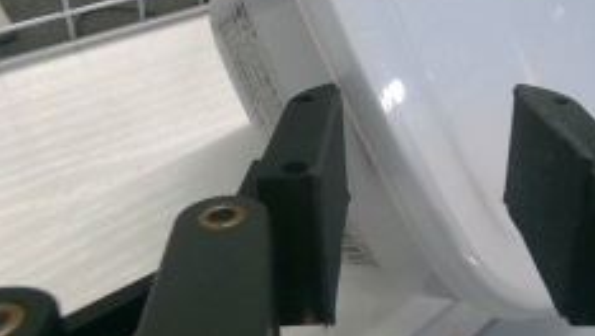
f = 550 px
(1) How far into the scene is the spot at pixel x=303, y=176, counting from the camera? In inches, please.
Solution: Approx. 3.4in
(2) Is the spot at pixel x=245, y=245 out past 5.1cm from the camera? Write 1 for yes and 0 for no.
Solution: 1
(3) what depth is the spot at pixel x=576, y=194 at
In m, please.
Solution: Approx. 0.080m
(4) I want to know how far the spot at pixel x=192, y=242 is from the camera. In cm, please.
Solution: Approx. 7.5cm
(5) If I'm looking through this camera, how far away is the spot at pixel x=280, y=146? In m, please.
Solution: Approx. 0.094m
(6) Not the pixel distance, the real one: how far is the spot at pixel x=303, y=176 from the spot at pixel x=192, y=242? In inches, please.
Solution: Approx. 0.8in
